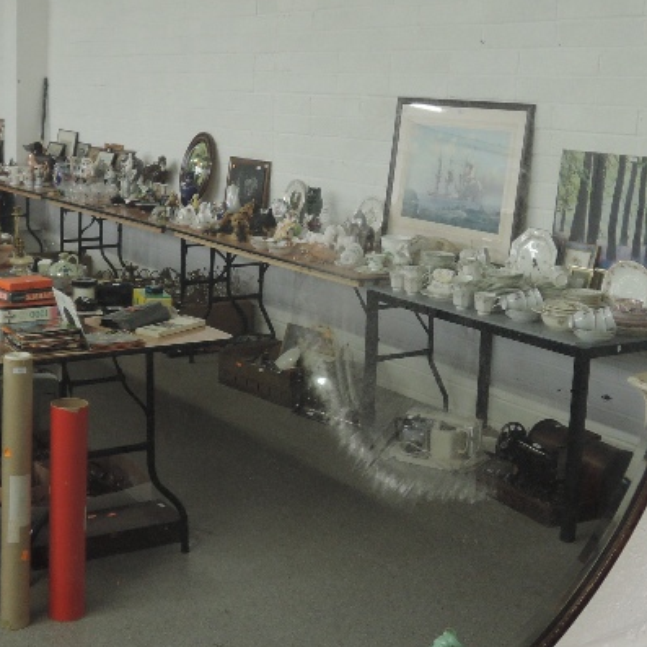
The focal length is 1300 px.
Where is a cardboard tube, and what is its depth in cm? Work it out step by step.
Location: (17, 484)
Opposite edges: (13, 628), (20, 351)
Size in the image = √((20 − 13)² + (628 − 351)²) = 277 px
Real size ≈ 74.0 cm
Depth = focal length × real size / size in the image = 1300 × 74.0 / 277 = 347.3 cm
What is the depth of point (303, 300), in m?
4.053
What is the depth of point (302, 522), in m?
3.975
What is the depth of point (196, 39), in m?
3.838
